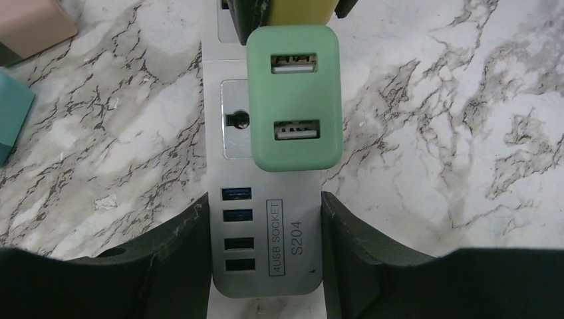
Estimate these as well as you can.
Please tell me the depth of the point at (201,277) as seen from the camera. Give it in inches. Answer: Maybe 4.3 inches.
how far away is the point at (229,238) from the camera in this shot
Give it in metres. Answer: Estimated at 0.122 metres.
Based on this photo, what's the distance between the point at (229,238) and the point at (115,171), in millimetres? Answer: That's roughly 81 millimetres.
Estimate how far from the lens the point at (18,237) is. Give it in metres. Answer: Approximately 0.144 metres.
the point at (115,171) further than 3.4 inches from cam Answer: Yes.
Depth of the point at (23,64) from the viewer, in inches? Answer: Its depth is about 6.3 inches.
